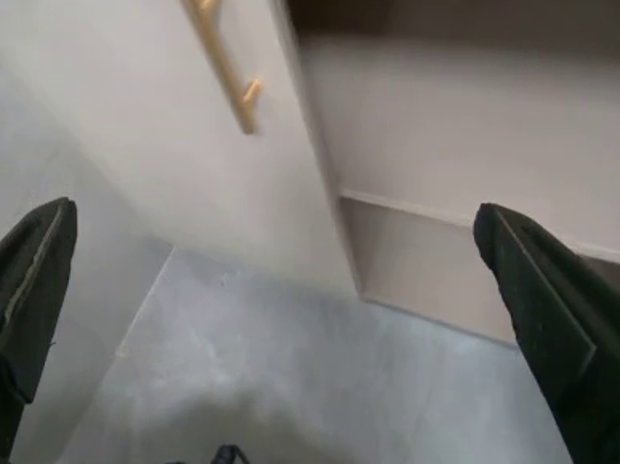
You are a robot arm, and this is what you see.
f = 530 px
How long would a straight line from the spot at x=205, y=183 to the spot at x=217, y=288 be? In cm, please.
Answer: 40.4
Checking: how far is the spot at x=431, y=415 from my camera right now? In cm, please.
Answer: 82.4
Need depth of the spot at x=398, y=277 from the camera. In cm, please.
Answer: 80.4
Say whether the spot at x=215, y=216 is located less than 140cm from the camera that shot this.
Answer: Yes
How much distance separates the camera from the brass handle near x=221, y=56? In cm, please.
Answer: 38.3
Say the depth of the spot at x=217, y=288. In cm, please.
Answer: 99.1
